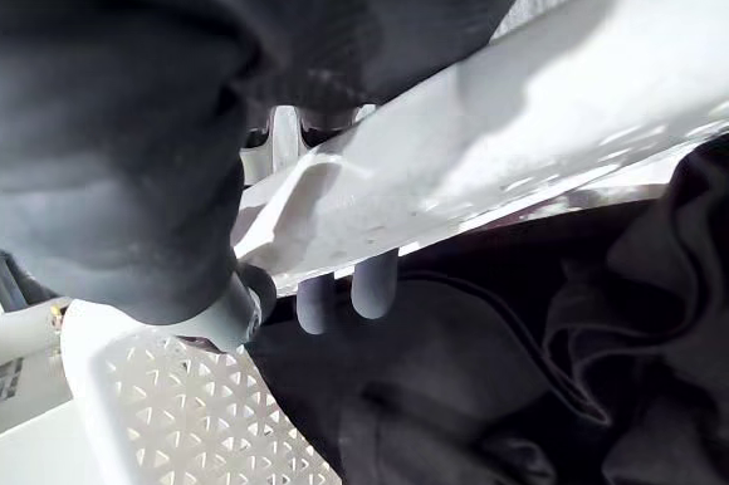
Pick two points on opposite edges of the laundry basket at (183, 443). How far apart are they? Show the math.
Actual size: about 9.2 cm
Opposite edges: (101, 475), (278, 407)
Size in the image = sqrt((278 - 101)^2 + (475 - 407)^2) = 190 px
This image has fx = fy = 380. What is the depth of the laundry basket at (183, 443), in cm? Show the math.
Distance = focal length * actual size / size in the image = 380 * 9.2 / 190 = 18.4 cm
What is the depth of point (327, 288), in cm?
15.7
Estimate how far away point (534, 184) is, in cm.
8.1
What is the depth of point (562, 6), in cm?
6.2
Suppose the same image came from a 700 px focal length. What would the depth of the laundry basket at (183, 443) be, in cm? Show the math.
Distance = focal length * actual size / size in the image = 700 * 9.2 / 190 = 33.9 cm
